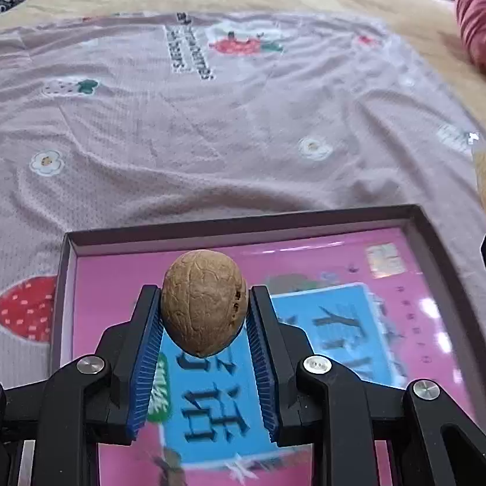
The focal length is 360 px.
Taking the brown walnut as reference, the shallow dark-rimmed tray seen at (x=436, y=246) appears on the right side in the photo.
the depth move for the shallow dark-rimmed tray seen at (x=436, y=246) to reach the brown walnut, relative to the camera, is closer
